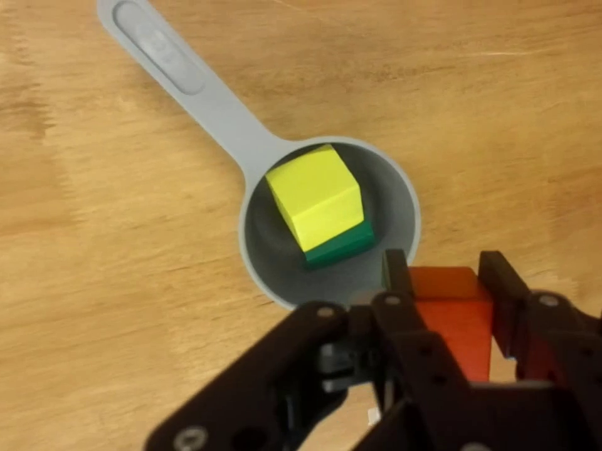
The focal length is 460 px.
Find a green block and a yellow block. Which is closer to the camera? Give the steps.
Green block: pixel (316, 254), depth ≈ 24.0 cm
Yellow block: pixel (313, 185), depth ≈ 20.8 cm
Depths: 20.8 < 24.0
Closer to the camera: yellow block
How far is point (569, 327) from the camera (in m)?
0.113
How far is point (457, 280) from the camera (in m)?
0.164
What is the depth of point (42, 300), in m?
0.242
